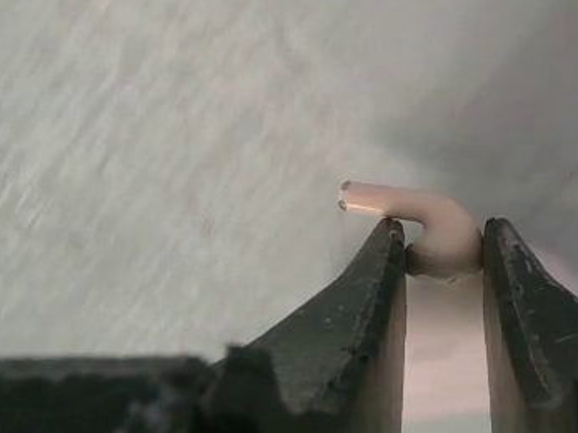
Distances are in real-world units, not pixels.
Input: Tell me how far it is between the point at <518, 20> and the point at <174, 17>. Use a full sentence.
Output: The distance from the point at <518, 20> to the point at <174, 17> is 68 millimetres.
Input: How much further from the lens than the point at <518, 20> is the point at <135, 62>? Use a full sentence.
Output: The additional distance from the camera to the point at <135, 62>, beyond the point at <518, 20>, is 25 millimetres.
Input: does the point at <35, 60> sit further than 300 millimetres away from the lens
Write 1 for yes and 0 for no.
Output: 0
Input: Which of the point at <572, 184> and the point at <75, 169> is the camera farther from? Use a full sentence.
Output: Between the point at <75, 169> and the point at <572, 184>, the one that lies farther from the camera is the point at <75, 169>.
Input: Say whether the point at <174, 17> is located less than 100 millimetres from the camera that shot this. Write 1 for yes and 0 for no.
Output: 0
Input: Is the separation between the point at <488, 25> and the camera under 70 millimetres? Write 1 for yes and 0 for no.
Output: 0
